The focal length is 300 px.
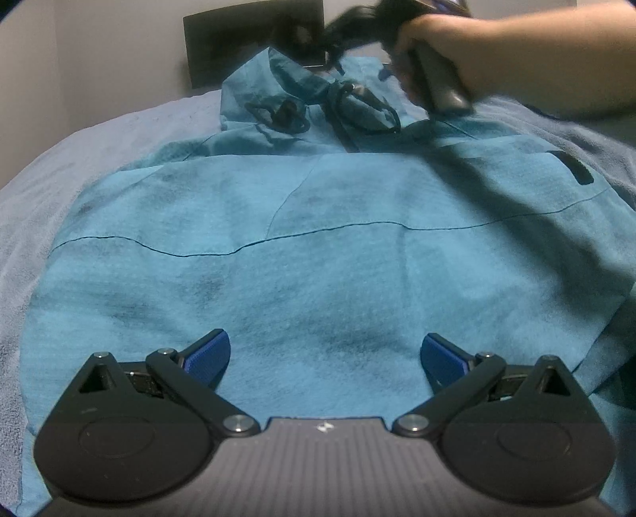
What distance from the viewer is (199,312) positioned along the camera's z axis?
143 millimetres

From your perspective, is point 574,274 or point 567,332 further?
point 574,274

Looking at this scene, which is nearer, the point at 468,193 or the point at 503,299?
the point at 503,299

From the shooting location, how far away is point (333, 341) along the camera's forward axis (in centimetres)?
13.3

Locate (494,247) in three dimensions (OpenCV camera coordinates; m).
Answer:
(0.116, -0.015, 0.178)

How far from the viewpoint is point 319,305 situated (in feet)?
0.483

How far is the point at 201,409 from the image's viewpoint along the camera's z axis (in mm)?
65

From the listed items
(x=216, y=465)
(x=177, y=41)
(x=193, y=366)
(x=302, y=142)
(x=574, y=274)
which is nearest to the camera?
(x=216, y=465)

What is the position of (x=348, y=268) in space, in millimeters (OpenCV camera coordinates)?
(14, 0, 165)

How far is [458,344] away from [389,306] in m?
0.040

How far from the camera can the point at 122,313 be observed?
0.134 m

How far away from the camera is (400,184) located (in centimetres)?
22.8

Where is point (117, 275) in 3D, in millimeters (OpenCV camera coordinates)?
(-128, 4, 154)

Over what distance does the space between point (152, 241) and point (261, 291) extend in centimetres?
9.1

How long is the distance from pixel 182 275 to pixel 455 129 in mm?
334

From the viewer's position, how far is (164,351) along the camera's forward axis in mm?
94

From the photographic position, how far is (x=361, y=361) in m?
0.125

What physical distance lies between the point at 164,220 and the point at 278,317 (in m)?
0.121

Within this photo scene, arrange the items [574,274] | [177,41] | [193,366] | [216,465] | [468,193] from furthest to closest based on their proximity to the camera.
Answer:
[177,41], [468,193], [574,274], [193,366], [216,465]

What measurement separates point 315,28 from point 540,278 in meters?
1.742

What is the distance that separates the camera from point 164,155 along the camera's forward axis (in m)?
0.244

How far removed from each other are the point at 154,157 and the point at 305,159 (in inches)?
5.85

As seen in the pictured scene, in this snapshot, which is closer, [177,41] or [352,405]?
[352,405]
